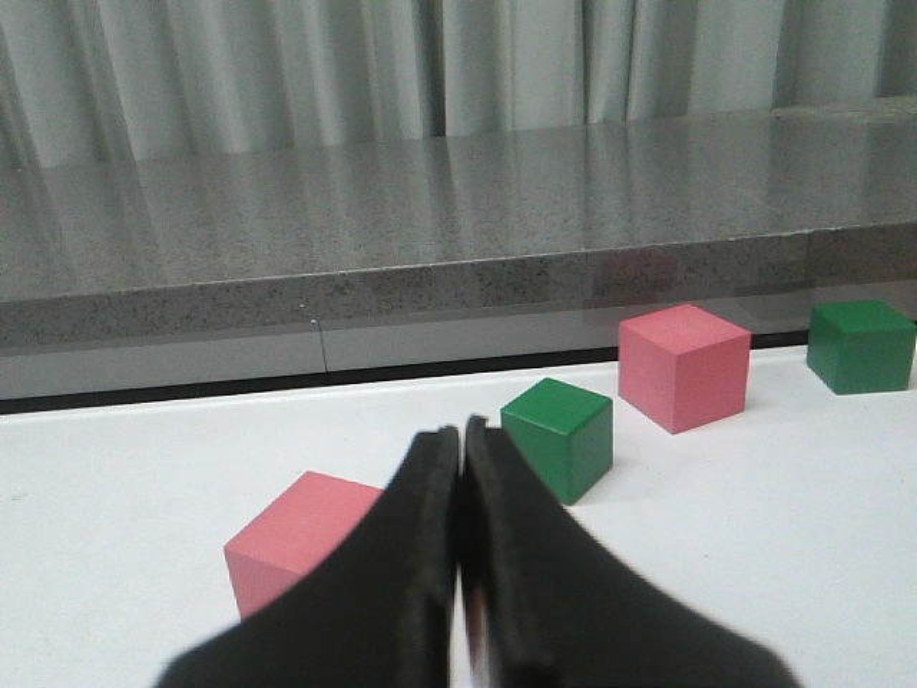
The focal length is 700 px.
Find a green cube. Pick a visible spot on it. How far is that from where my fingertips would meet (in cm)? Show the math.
Where the fingertips would meet: pixel (456, 516), depth ≈ 11.6 cm
Green cube: pixel (559, 422), depth ≈ 39.7 cm
Ahead = object depth - fingertip depth = 39.7 - 11.6 = 28.1 cm
Right of the fingertips ≈ 5.7 cm
Down from the fingertips ≈ 2.7 cm
Straight-line distance = √(ahead² + right² + down²) = √(28.1² + 5.7² + 2.7²) = 28.8 cm
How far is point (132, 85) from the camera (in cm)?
112.4
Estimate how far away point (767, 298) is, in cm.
52.8
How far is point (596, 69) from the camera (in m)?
1.148
